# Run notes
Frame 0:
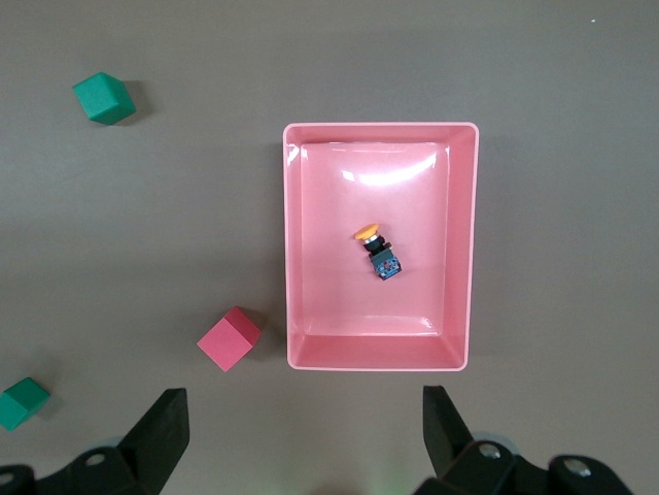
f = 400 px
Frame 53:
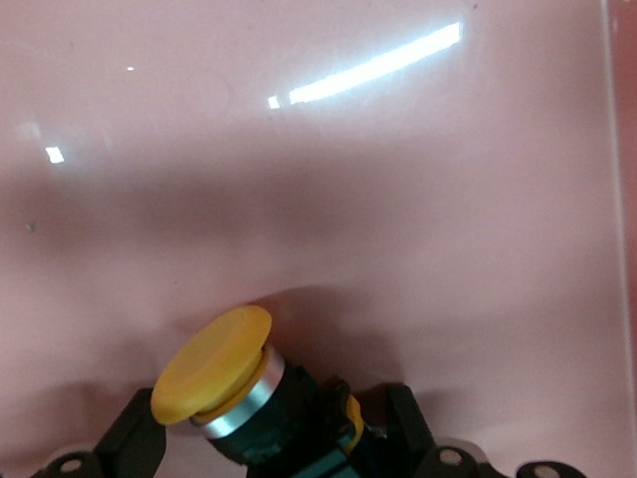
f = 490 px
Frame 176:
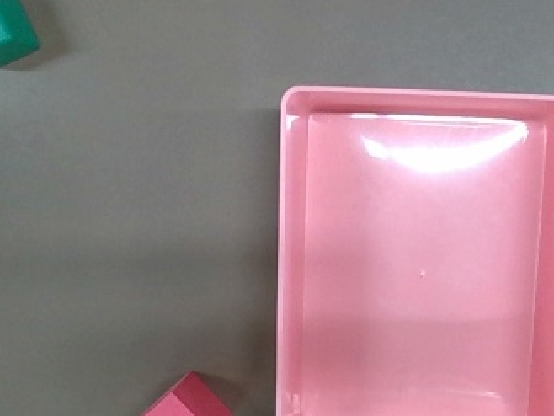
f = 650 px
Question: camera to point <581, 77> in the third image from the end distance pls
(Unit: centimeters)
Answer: 55.2 centimeters

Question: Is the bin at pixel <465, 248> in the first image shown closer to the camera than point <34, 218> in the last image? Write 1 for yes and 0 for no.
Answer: 1

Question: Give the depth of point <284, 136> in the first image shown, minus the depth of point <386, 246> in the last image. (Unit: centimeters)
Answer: -10.3 centimeters

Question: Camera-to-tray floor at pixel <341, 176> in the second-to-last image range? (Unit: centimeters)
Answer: 13.8 centimeters

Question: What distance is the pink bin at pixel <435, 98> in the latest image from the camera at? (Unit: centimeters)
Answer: 50.3 centimeters

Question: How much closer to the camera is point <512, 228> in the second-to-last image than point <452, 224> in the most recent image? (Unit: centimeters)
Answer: 44.4 centimeters

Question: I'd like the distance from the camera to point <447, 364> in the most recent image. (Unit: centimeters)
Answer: 59.7 centimeters

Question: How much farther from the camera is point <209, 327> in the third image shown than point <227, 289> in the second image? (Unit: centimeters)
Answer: 48.5 centimeters

